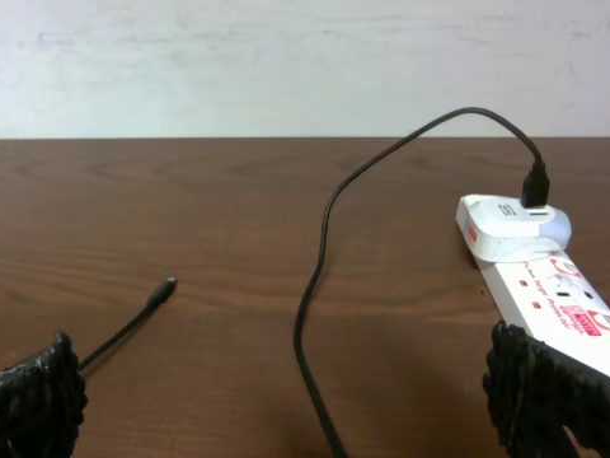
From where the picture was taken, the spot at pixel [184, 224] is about 422 millimetres away.
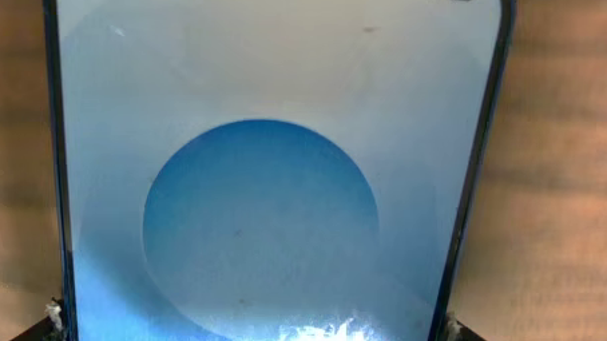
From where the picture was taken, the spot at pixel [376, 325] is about 82 millimetres away.
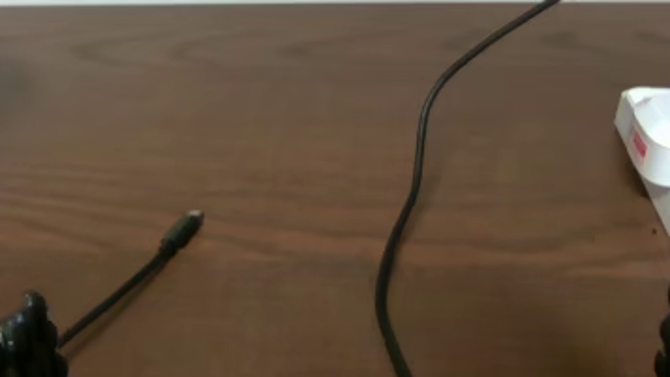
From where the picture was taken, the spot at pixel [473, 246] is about 327 millimetres away.
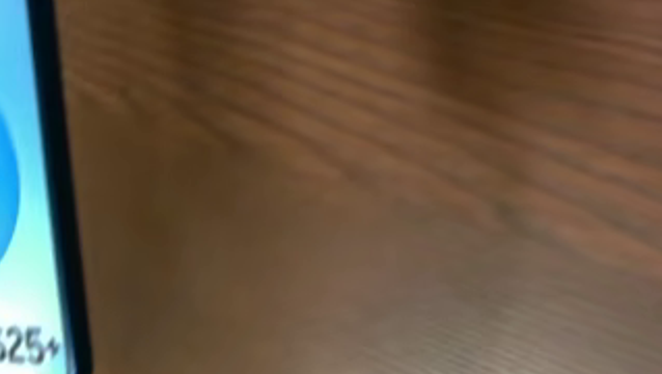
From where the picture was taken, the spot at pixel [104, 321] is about 437 millimetres away.
